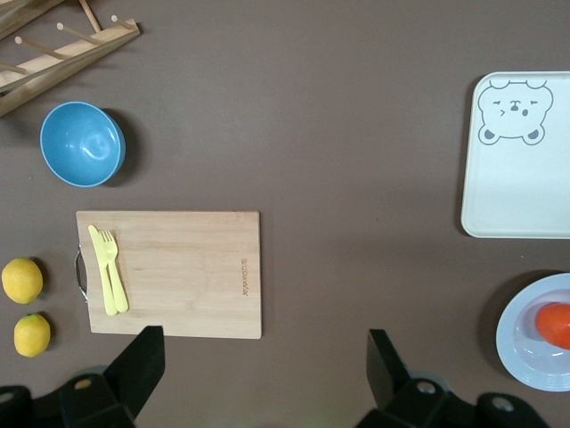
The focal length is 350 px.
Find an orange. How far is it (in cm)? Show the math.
Location: (557, 325)
Opposite edges: (552, 303), (552, 344)
Size in pixels = 344 - 303 = 41 px
True size: about 6.7 cm
Depth = focal length * true size / size in pixels = 350 * 6.7 / 41 = 57.2 cm
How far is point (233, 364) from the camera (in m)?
0.666
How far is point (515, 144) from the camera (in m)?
0.562
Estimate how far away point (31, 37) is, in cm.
57.9
